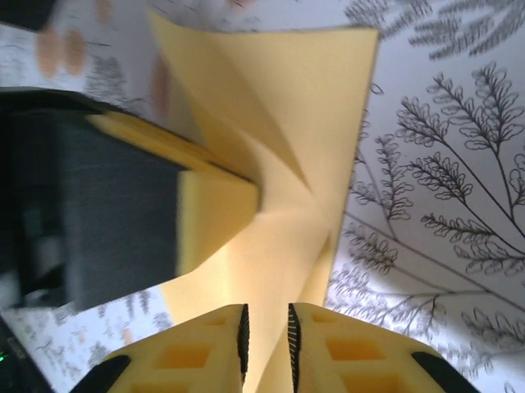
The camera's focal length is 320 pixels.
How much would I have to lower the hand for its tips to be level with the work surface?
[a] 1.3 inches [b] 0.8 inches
[a] 1.3 inches
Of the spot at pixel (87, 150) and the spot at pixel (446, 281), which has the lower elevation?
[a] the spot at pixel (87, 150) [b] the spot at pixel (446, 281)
[b] the spot at pixel (446, 281)
